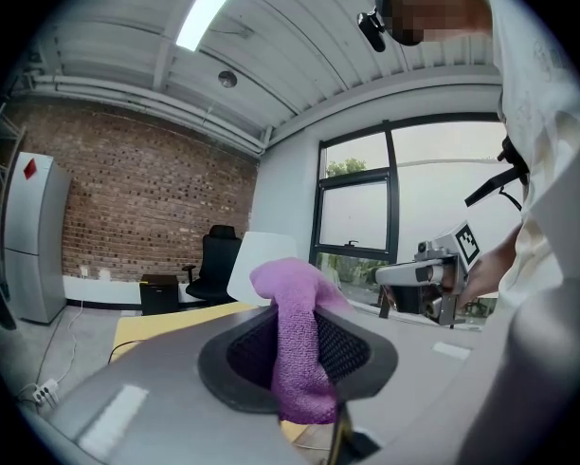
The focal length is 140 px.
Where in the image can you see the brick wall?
(134, 201)

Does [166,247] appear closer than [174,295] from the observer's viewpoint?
No

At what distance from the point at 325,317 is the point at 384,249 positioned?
4.817 ft

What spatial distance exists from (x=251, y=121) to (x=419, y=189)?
2480 mm

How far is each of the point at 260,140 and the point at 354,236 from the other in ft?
6.93

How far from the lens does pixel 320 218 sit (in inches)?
70.14

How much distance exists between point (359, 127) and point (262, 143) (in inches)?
55.69

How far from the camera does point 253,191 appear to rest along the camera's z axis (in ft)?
8.05

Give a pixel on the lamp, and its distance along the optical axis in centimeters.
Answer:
[261,254], 35.3 centimeters

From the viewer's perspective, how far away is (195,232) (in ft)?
5.88

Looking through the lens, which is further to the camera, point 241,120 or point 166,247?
point 241,120

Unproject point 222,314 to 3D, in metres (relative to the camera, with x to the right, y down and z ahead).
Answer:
(-0.297, 0.357, 0.541)

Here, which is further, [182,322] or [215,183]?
[215,183]

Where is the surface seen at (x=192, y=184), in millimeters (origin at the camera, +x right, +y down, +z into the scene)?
(-1349, -668, 1726)

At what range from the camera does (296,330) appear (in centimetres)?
7.9

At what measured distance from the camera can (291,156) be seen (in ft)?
6.32

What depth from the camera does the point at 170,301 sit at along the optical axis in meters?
1.20

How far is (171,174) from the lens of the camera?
149.8 centimetres

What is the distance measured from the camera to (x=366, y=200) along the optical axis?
1429 millimetres
